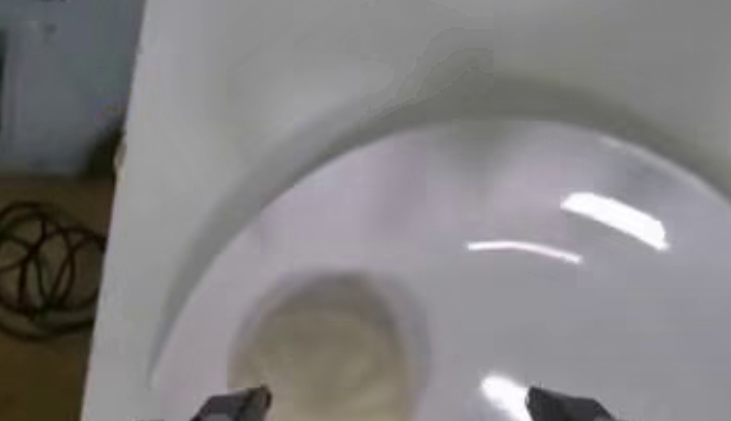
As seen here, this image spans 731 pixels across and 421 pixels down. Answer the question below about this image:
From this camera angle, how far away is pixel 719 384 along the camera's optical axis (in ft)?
1.023

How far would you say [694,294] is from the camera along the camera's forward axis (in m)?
0.310

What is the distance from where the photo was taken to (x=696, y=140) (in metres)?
0.320

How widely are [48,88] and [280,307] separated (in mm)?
658

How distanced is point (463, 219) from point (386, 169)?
0.141 feet

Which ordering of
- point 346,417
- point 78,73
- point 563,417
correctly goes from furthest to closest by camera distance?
point 78,73 → point 346,417 → point 563,417

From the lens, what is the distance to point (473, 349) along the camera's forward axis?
31.5 centimetres

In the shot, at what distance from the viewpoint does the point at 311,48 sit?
0.322 meters

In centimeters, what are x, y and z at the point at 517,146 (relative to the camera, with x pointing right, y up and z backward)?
(6.7, 2.8, -30.0)

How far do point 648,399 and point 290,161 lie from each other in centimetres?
20.1

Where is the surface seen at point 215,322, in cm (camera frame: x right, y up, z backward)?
(-6.6, -4.9, -29.7)

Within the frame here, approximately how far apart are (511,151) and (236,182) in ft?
0.416

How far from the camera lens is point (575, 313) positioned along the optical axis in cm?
31.5

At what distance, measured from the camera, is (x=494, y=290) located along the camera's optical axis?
1.033ft

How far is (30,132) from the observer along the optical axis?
2.765 ft

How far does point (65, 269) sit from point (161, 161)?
80.2 cm

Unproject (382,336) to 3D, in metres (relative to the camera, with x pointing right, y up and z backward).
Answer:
(0.007, -0.055, -0.293)

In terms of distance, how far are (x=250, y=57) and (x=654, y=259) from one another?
0.684 ft

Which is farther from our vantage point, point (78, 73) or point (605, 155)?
point (78, 73)

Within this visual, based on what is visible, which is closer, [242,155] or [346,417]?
[346,417]

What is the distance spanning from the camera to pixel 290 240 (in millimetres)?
300

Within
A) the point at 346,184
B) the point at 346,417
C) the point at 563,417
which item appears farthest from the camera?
the point at 346,184

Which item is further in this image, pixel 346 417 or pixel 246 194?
pixel 246 194
